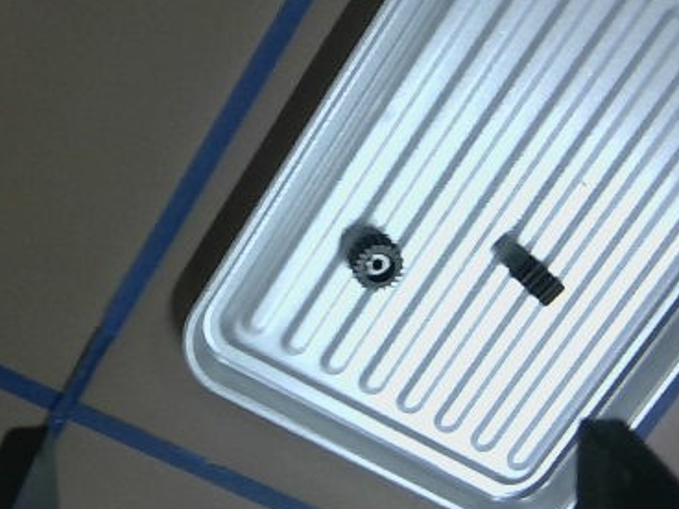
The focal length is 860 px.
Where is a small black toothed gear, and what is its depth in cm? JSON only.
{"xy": [373, 255], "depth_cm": 34.9}
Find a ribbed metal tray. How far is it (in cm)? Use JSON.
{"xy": [578, 80], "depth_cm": 34.8}
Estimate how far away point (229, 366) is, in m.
0.367
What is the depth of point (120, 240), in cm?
35.4
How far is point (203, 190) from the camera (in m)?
0.350
